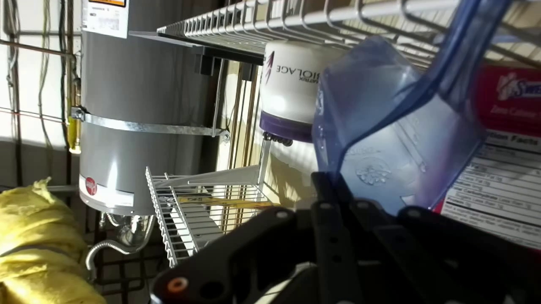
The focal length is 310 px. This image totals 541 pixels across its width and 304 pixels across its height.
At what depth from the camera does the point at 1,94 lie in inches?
70.25

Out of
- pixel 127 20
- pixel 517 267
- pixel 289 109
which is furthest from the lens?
pixel 127 20

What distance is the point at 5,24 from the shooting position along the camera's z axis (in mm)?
1683

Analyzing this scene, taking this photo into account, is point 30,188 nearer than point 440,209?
No

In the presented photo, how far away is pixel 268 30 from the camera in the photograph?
9.57 inches

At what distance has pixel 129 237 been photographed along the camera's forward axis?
4.721 feet

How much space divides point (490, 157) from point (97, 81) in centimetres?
121.7

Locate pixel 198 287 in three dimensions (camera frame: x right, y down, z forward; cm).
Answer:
(-2.0, 3.6, 8.4)

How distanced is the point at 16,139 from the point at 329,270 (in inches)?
94.38

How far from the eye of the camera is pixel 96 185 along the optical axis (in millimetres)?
1190

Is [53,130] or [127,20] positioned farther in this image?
[53,130]

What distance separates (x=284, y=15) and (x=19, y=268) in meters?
1.497

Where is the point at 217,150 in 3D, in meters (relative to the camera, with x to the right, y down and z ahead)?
(-0.248, -0.017, 1.381)

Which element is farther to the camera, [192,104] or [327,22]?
[192,104]

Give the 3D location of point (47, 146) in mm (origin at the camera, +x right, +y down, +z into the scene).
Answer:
(-1430, -51, 1971)

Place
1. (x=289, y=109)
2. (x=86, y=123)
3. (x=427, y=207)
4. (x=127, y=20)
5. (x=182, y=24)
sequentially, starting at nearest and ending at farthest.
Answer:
(x=427, y=207) → (x=289, y=109) → (x=182, y=24) → (x=127, y=20) → (x=86, y=123)

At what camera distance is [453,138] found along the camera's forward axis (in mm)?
153

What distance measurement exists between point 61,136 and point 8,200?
2.058ft

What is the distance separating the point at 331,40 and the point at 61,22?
2.109m

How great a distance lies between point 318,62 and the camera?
0.860 feet

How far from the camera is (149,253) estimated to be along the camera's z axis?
2.159m

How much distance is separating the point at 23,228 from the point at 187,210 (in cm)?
110.5

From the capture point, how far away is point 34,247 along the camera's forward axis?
4.356ft
